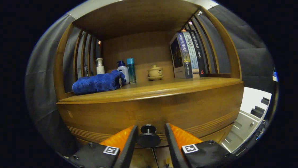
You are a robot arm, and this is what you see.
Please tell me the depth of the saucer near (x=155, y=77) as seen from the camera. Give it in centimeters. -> 42.7 centimeters
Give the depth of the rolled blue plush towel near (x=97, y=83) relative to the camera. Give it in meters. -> 0.226 meters
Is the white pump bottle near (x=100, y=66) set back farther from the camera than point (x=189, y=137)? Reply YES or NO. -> YES
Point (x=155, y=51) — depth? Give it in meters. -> 0.495 meters
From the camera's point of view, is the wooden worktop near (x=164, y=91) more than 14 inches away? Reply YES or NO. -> NO
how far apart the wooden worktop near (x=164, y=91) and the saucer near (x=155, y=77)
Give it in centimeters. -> 28.3 centimeters
